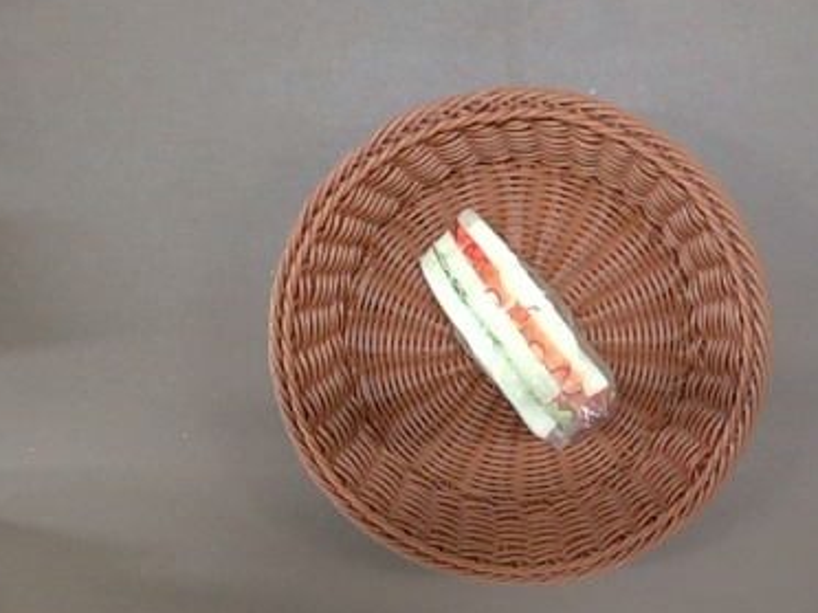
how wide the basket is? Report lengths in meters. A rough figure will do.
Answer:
0.29
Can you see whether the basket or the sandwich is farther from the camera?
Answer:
basket
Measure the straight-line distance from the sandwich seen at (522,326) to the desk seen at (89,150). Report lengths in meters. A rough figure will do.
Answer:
0.30
